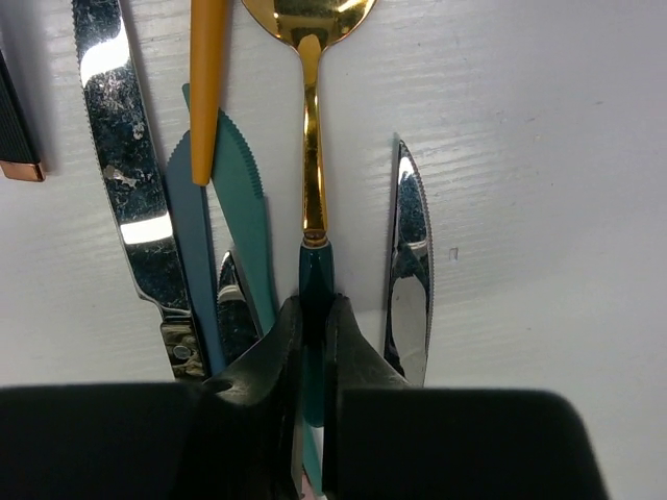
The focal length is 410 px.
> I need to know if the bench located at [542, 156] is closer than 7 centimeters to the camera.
no
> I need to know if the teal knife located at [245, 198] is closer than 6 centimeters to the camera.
no
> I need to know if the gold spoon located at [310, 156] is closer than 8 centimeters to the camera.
no
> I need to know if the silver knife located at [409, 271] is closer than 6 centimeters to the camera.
no
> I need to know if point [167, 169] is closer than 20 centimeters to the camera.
yes
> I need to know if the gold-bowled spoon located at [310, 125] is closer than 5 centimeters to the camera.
no
